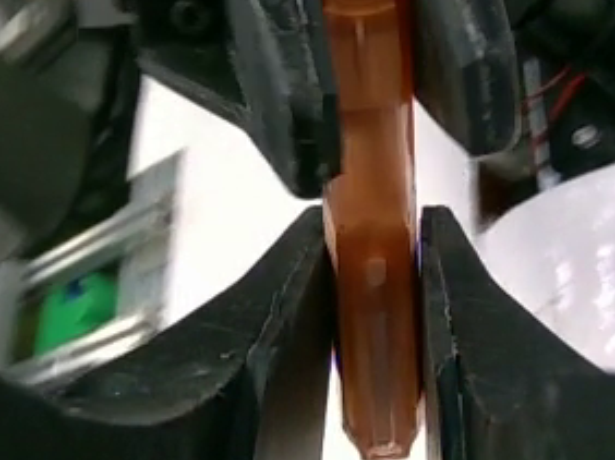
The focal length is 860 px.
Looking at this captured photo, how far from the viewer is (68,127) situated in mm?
2116

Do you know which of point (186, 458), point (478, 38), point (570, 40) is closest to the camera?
point (186, 458)

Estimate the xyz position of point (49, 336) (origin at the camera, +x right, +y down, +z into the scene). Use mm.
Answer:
(-268, 108, 959)

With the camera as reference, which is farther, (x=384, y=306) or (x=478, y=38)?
(x=384, y=306)

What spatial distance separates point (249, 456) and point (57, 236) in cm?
206.5

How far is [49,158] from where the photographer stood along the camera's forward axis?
6.651 feet

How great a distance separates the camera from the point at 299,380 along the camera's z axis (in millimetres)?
98

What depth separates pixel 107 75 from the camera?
2896mm

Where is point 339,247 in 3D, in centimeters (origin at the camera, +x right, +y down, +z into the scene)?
(0.5, 0.2, 12.1)

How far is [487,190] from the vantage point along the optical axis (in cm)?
56.7

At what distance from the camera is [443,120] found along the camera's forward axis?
105 mm

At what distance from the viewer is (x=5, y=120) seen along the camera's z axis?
1.946 m

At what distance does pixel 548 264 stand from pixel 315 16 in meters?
0.435

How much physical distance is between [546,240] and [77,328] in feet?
1.812

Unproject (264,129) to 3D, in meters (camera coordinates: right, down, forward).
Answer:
(-0.005, -0.013, 0.110)

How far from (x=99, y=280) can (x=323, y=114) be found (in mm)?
846

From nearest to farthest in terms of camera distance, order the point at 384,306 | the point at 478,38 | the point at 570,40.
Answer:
the point at 478,38 < the point at 384,306 < the point at 570,40

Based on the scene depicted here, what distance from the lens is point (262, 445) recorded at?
7.6cm

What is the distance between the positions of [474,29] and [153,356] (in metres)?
0.049

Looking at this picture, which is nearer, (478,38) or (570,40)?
(478,38)

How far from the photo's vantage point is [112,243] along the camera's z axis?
0.886m

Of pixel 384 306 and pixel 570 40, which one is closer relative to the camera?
pixel 384 306

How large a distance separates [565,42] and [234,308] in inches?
17.76
